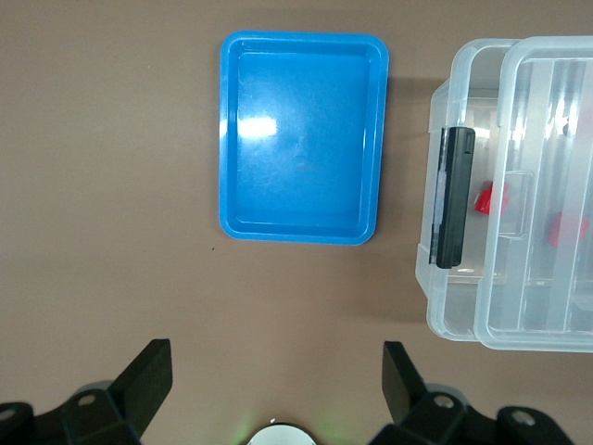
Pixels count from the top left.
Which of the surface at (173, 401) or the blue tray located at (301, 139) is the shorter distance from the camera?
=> I'd say the blue tray located at (301, 139).
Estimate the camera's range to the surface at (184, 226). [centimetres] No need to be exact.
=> Close to 64 centimetres.
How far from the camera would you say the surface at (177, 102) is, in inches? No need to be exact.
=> About 24 inches.
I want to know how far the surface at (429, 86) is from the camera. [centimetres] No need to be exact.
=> 59 centimetres from the camera.
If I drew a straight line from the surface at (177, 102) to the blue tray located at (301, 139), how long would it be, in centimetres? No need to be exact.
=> roughly 22 centimetres
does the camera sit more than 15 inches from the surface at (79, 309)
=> Yes.
